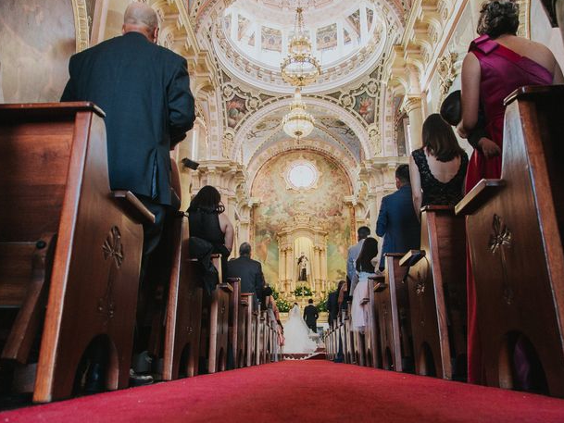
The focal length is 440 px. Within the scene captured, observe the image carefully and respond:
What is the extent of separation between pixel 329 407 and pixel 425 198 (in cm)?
192

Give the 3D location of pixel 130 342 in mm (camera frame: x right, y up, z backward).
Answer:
(-575, -495, -1670)

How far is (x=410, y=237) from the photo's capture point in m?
3.53

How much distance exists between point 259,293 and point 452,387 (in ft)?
14.4

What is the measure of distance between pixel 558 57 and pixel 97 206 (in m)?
3.50

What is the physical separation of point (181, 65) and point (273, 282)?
15287 millimetres

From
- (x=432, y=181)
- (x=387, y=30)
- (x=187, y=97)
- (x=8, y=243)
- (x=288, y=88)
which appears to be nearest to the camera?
(x=8, y=243)

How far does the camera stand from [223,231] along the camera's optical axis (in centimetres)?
397

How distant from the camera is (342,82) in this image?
1407cm

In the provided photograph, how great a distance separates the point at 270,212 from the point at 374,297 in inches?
560

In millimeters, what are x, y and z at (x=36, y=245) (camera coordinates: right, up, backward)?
(-684, -96, -1234)

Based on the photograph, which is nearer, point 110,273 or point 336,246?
point 110,273

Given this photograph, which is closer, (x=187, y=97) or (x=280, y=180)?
(x=187, y=97)

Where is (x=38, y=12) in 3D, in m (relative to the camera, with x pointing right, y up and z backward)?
(-1.89, 1.55, -3.45)

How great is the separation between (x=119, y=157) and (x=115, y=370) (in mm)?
862

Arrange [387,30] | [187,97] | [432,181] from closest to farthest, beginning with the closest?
[187,97] → [432,181] → [387,30]

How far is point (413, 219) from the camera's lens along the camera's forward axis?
352cm

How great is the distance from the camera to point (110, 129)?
6.24 ft

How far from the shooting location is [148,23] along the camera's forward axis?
7.29 feet

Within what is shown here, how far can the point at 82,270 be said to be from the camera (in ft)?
4.25

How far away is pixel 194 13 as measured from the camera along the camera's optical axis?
818 cm

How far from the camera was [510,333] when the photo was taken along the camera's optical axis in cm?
140

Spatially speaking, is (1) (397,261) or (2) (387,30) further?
(2) (387,30)
